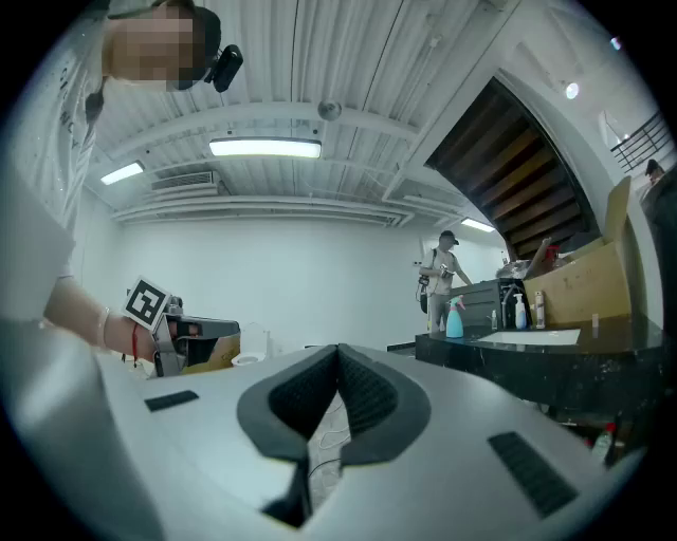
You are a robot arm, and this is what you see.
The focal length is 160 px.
### distance camera the spray bottle near 454,318
That's 65 cm.

### distance camera the surface at 194,266
That's 211 cm.

### distance camera the surface at 309,189
That's 239 cm.

### distance camera the surface at 413,178
That's 184 cm.

### distance camera the surface at 332,173
That's 210 cm.

### distance camera the surface at 474,191
That's 159 cm.

